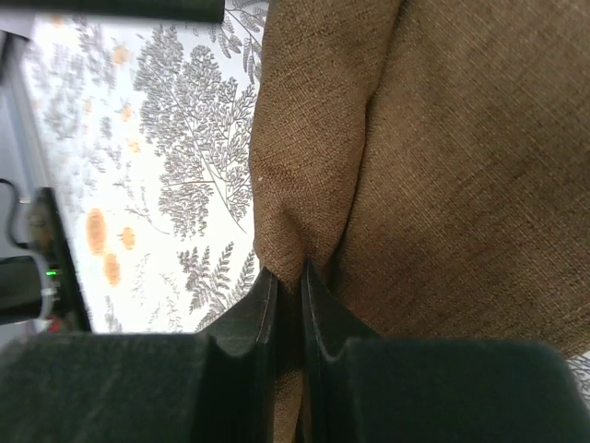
The z-distance from the camera to the spot at pixel (x=501, y=354) is 1.3in.
Of the spot at pixel (x=64, y=154) and the spot at pixel (x=167, y=152), the camera is farther from the spot at pixel (x=64, y=154).
The distance of the spot at pixel (x=151, y=330) from the spot at pixel (x=533, y=114) is about 9.9in.
The image puts the spot at pixel (x=323, y=200) at a depth of 5.2in.
From the viewpoint of this photo, the spot at pixel (x=533, y=114) is 4.3in away.
The spot at pixel (x=151, y=330) appears at a camera distance of 10.1in.
The real-world distance between the spot at pixel (x=323, y=200) and the spot at pixel (x=64, y=154) is approximately 12.6in.
The distance between the lens and the spot at pixel (x=159, y=212) is 9.7in.
